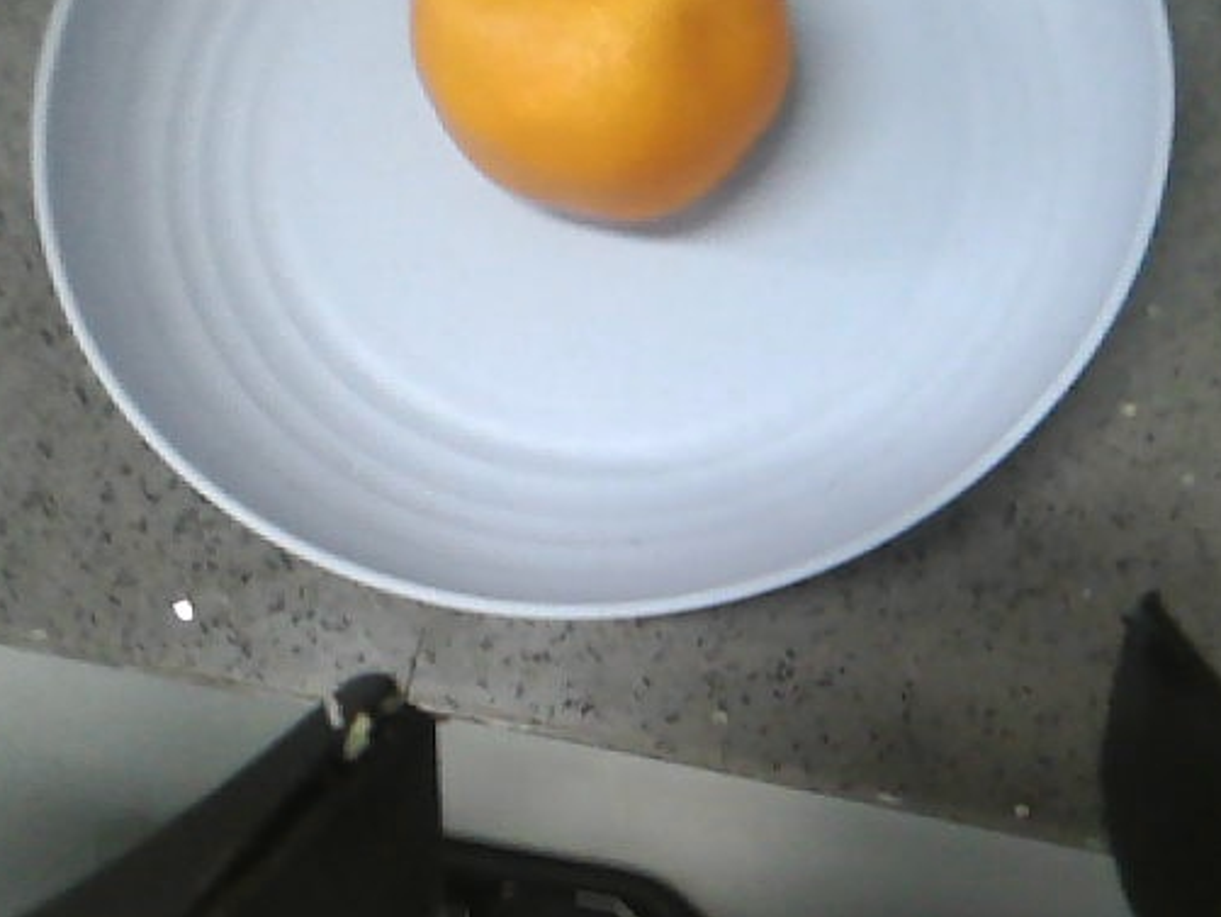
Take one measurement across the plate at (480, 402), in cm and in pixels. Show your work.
True size ≈ 21.0 cm
Edge pixels: (44, 243), (1144, 243)
Apparent size = 1144 − 44 = 1100 px
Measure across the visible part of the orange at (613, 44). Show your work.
True size ≈ 7.0 cm
Edge pixels: (414, 44), (791, 44)
Apparent size = 791 − 414 = 377 px
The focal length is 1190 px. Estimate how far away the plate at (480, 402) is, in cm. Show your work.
Depth = focal length × true size / apparent size = 1190 × 21.0 / 1100 = 22.7 cm
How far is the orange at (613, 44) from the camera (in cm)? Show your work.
Depth = focal length × true size / apparent size = 1190 × 7.0 / 377 = 22.1 cm
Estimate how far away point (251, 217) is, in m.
0.261
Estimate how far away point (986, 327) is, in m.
0.242
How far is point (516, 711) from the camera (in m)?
0.237
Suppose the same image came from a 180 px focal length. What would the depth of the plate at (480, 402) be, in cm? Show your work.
Depth = focal length × true size / apparent size = 180 × 21.0 / 1100 = 3.4 cm
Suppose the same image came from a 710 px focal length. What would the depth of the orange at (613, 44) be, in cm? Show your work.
Depth = focal length × true size / apparent size = 710 × 7.0 / 377 = 13.2 cm
